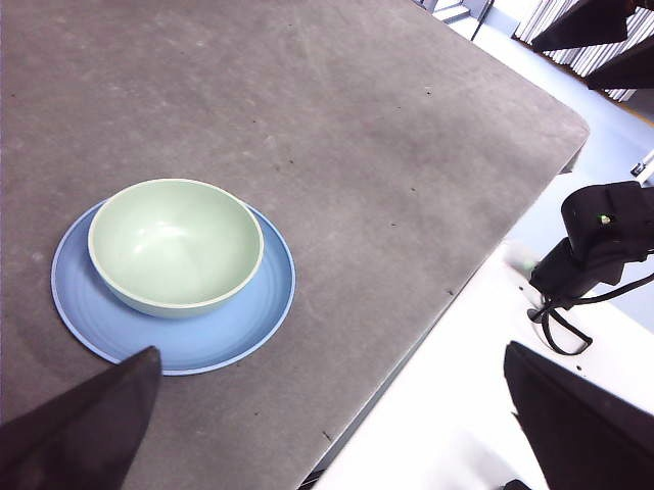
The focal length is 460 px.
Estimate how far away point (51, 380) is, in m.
0.346
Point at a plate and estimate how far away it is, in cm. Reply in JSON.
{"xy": [205, 342], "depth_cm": 39.6}
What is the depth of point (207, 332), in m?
0.402
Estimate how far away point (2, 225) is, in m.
0.412
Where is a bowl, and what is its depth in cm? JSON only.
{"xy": [176, 244], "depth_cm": 44.4}
